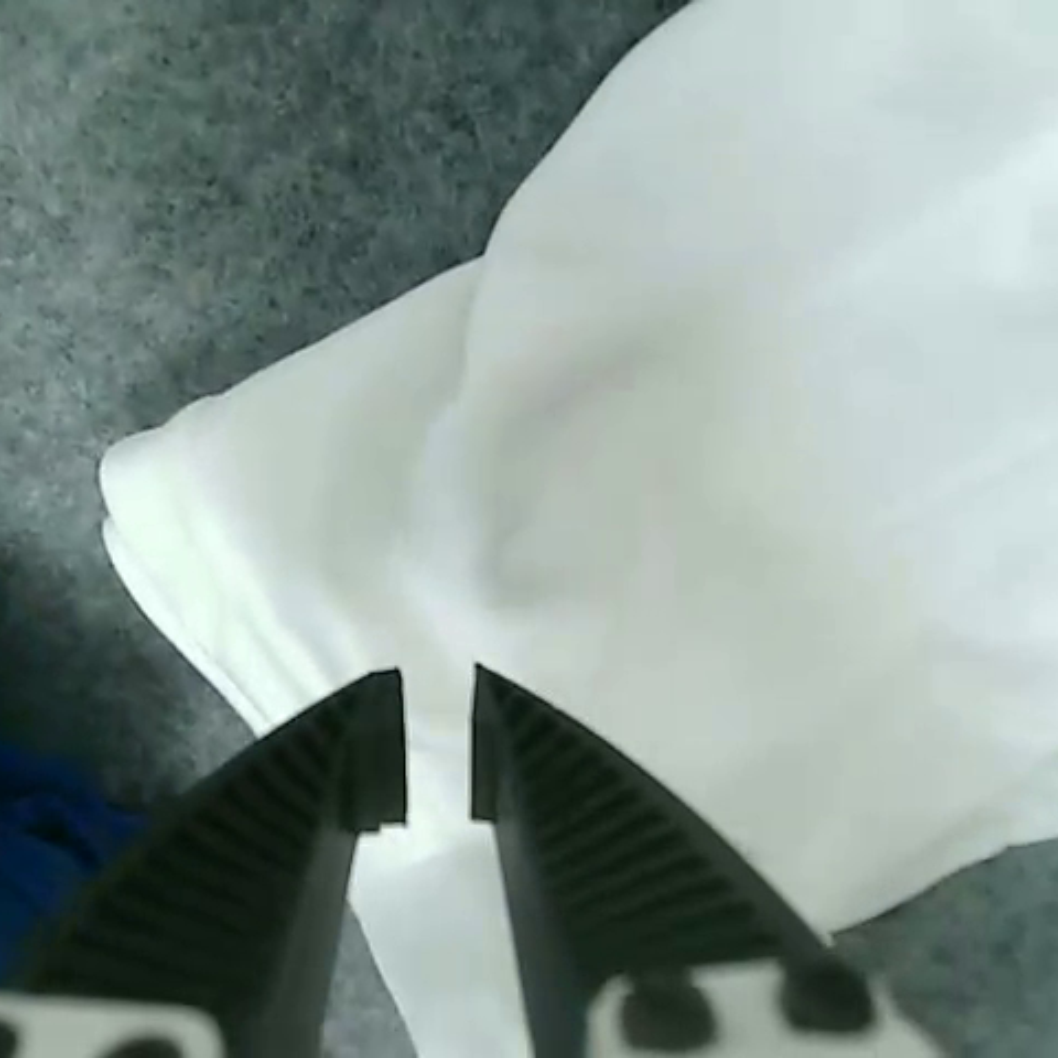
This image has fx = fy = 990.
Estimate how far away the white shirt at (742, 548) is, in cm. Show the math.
Physical size ≈ 14.9 cm
Endpoints: (577, 116), (881, 911)
Apparent size = √((881 - 577)² + (911 - 116)²) = 851 px
Depth = focal length × physical size / apparent size = 990 × 14.9 / 851 = 17.3 cm
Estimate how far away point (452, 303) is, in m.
0.16
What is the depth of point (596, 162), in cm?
15.0
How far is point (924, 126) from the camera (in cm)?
14.5
